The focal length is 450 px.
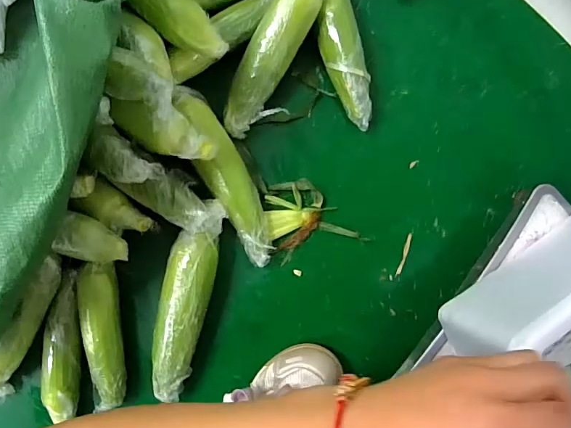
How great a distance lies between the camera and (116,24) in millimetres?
334

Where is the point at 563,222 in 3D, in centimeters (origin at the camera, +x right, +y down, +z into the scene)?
(35.0, 0.5, 48.2)

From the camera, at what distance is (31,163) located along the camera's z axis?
351 mm

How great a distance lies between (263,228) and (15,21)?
39.1cm

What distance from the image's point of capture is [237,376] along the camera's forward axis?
554mm

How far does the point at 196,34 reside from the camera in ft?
1.541

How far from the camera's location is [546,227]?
482 mm

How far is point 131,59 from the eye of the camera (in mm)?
425

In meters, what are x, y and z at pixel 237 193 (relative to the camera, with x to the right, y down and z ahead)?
(-0.056, -0.024, 0.524)

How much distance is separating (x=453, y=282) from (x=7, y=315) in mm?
551

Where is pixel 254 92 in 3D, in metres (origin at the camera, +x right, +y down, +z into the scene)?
(-0.035, -0.150, 0.540)

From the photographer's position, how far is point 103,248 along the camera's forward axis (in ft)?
1.580

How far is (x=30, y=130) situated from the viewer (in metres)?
0.352

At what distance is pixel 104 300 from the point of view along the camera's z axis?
51.5 cm
